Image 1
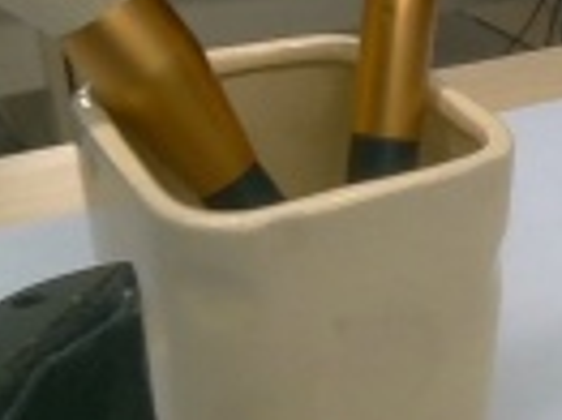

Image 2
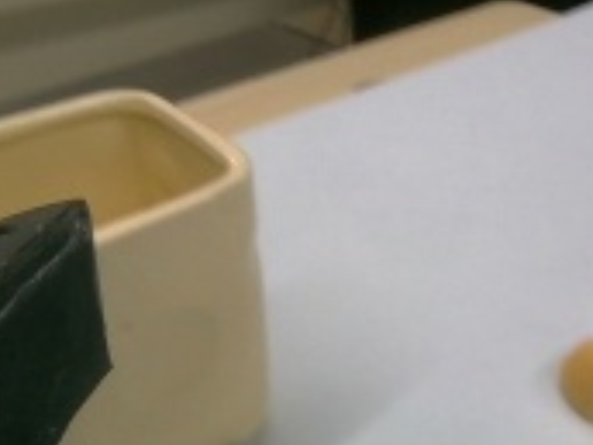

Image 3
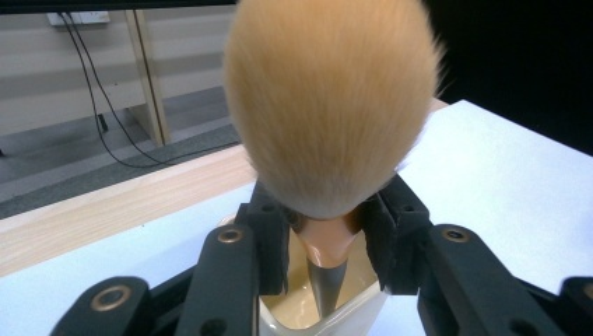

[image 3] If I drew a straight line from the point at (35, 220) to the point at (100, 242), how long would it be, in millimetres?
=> As the crow flies, the point at (35, 220) to the point at (100, 242) is 99 mm.
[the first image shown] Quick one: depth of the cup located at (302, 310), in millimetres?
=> Relative to the camera, the cup located at (302, 310) sits at a depth of 188 mm.
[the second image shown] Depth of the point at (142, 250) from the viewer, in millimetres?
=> The picture puts the point at (142, 250) at a depth of 202 mm.
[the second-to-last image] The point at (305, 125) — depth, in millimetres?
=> Looking through the camera, the point at (305, 125) is about 474 mm away.
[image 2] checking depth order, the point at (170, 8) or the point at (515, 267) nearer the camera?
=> Comparing the point at (170, 8) and the point at (515, 267), the smaller distance from the camera belongs to the point at (515, 267).
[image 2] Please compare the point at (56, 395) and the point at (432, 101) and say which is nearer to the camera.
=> Comparing how far the point at (56, 395) and the point at (432, 101) are from the camera, the nearer is the point at (56, 395).
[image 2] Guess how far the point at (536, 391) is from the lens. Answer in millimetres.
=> From the lens, the point at (536, 391) is about 284 mm away.
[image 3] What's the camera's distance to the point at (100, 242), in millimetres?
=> The camera is separated from the point at (100, 242) by 272 mm.
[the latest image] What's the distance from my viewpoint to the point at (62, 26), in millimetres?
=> The camera is separated from the point at (62, 26) by 987 mm.
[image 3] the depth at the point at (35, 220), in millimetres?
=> The point at (35, 220) sits 310 mm from the camera.
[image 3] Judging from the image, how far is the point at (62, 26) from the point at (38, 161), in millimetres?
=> Taking depth into account, the point at (62, 26) and the point at (38, 161) are 643 mm apart.
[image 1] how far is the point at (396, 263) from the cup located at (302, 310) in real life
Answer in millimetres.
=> Going straight from the cup located at (302, 310) to the point at (396, 263) covers 22 mm.
